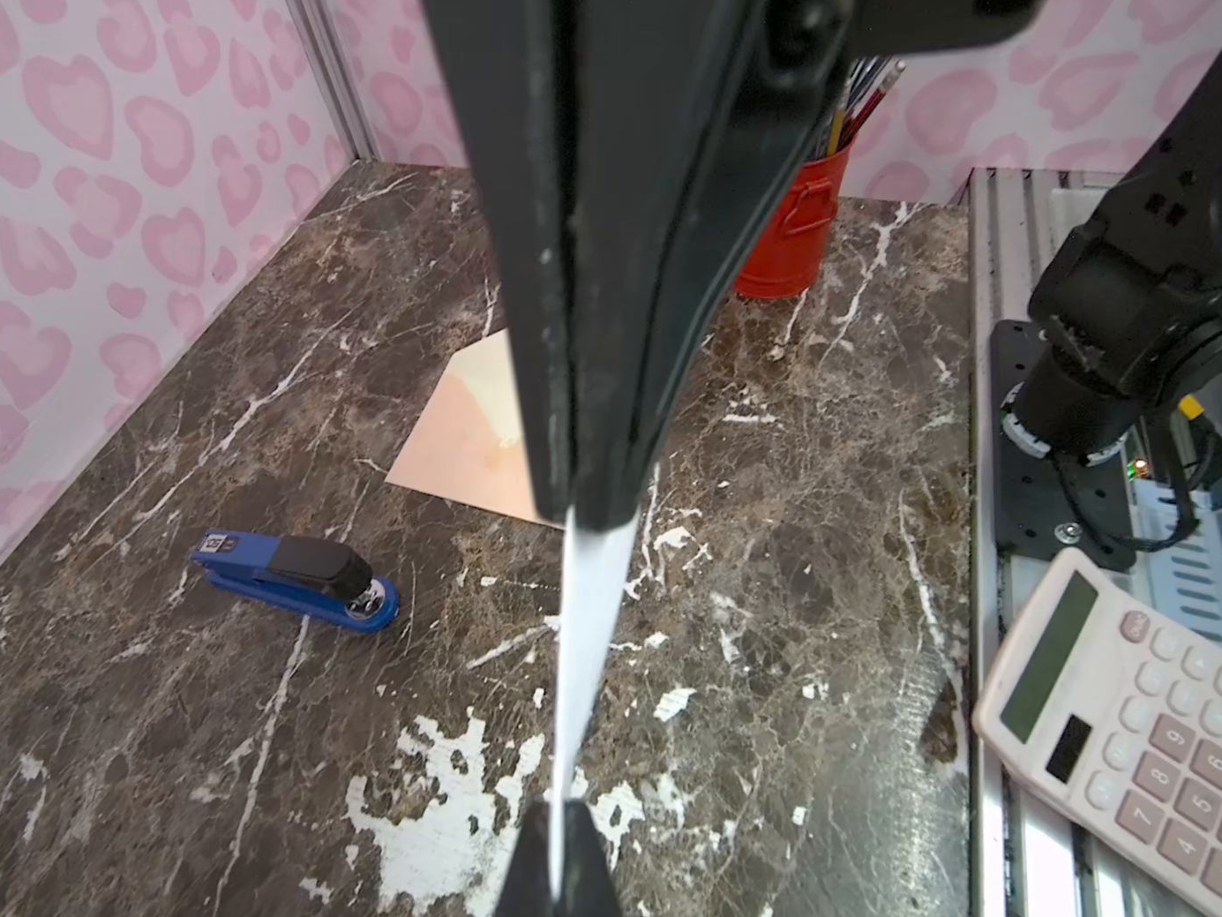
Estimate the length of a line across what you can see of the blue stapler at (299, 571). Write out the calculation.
True size ~ 14.7 cm
Edge pixels: (201, 541), (398, 602)
Size in pixels = sqrt((398 - 201)**2 + (602 - 541)**2) = 206 px
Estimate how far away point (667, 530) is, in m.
0.418
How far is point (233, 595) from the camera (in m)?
0.440
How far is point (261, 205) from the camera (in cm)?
69.4
